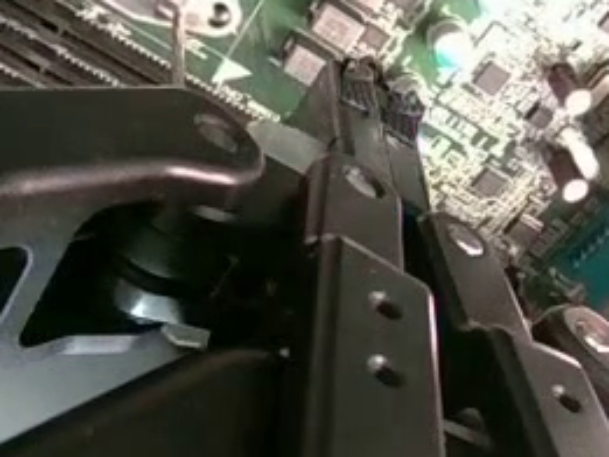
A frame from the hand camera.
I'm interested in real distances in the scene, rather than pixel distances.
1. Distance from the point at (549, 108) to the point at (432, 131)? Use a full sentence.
The point at (549, 108) lies at a distance from the point at (432, 131) of about 2.6 cm.
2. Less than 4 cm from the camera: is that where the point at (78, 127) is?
no
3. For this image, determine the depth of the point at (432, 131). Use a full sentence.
Measured from the camera, the point at (432, 131) is 22.0 cm away.
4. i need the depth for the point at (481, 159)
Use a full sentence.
In camera coordinates, the point at (481, 159) has a depth of 22.3 cm.
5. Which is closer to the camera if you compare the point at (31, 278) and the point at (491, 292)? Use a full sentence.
Between the point at (491, 292) and the point at (31, 278), the nearer to the camera turns out to be the point at (31, 278).
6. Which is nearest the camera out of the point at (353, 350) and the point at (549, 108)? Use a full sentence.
Comparing how far the point at (353, 350) and the point at (549, 108) are from the camera, the nearer is the point at (353, 350).
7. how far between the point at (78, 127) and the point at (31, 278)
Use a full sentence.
The segment joining the point at (78, 127) and the point at (31, 278) has a length of 1.8 cm.
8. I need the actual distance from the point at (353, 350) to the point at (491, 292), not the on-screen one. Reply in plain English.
Straight-line distance, the point at (353, 350) to the point at (491, 292): 4.4 cm.
